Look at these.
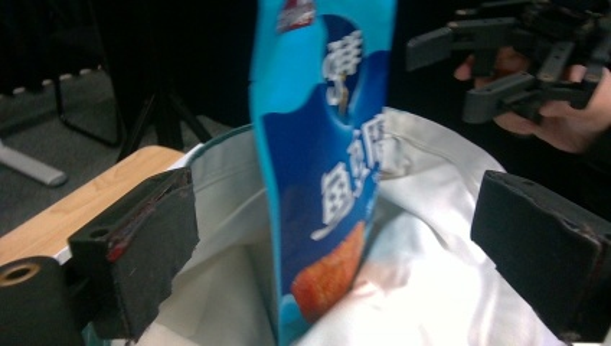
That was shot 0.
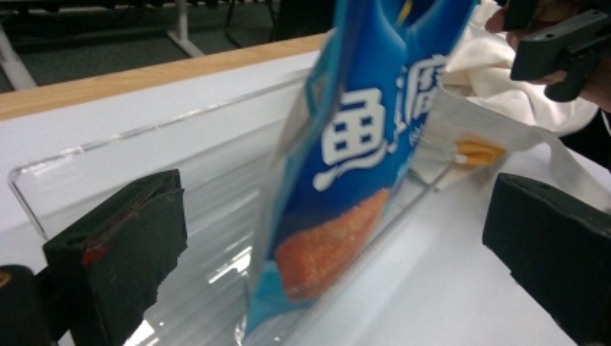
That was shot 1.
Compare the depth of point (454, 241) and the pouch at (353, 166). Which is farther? point (454, 241)
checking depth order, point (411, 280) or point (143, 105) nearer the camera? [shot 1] point (411, 280)
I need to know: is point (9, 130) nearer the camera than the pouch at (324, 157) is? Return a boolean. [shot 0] false
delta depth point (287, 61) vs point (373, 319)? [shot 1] about 265 mm
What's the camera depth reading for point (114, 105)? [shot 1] about 329 mm
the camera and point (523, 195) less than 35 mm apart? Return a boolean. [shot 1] false
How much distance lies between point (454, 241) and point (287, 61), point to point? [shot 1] about 354 mm
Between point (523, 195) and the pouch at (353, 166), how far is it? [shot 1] about 67 mm
